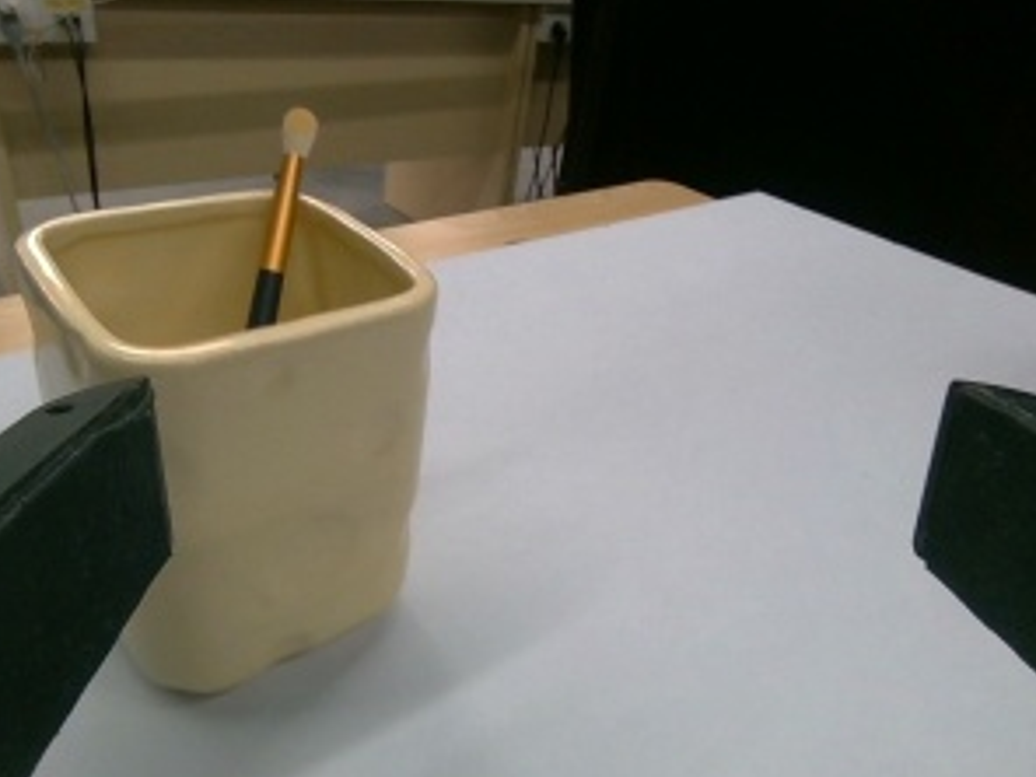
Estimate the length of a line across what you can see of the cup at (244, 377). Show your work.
Real size: about 12.9 cm
Opposite edges: (213, 198), (292, 654)
Size in pixels = sqrt((292 - 213)^2 + (654 - 198)^2) = 463 px
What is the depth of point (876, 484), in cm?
32.3
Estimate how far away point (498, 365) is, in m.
0.376
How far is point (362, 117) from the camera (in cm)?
169.9
